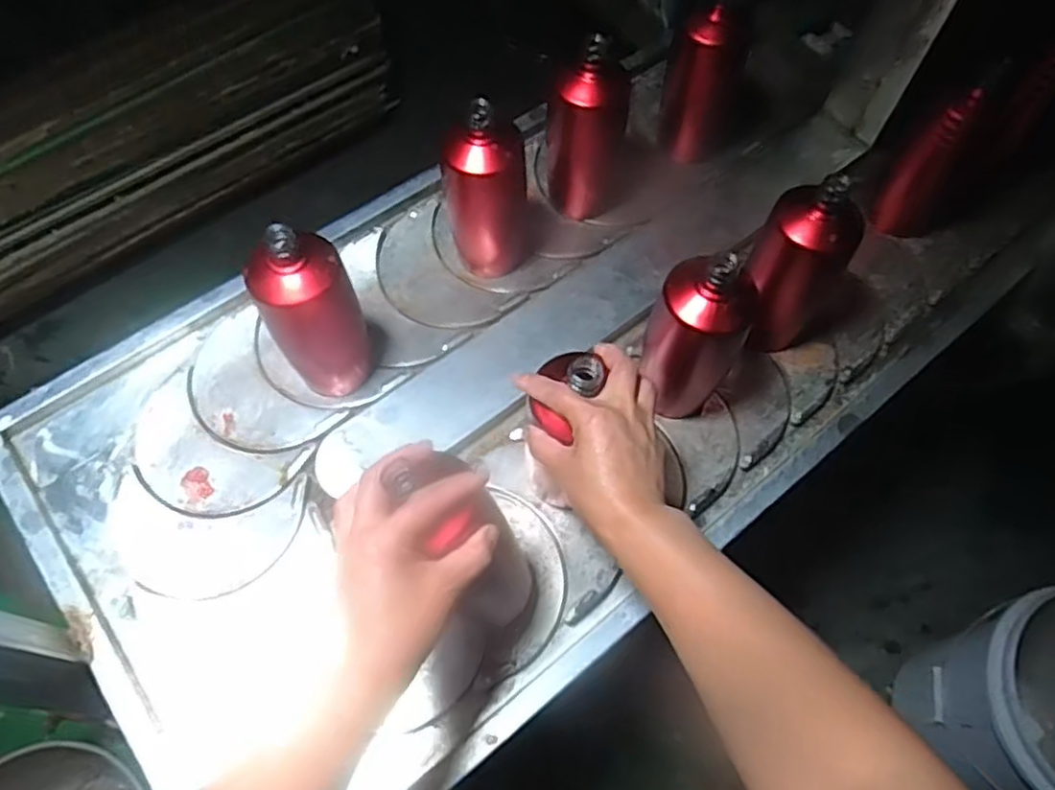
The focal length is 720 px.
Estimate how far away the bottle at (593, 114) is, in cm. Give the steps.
Edges: (597, 32), (576, 220)
Actual size ≈ 20.2 cm
Size in pixels = √((597 - 576)² + (220 - 32)²) = 189 px
Depth = focal length × actual size / size in pixels = 720 × 20.2 / 189 = 77.0 cm
